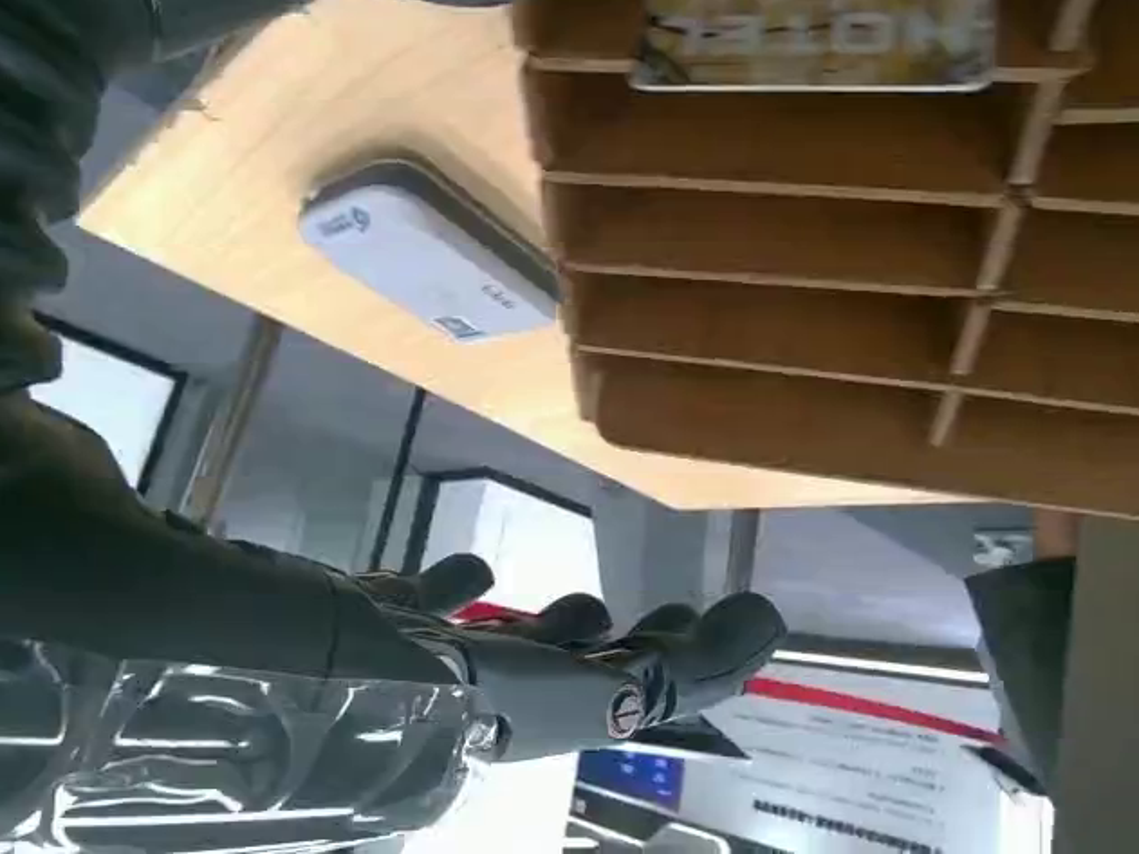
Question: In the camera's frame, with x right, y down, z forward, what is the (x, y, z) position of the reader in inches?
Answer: (-3.1, -3.3, 15.0)

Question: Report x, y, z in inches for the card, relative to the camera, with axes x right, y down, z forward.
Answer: (1.7, -2.9, 5.7)

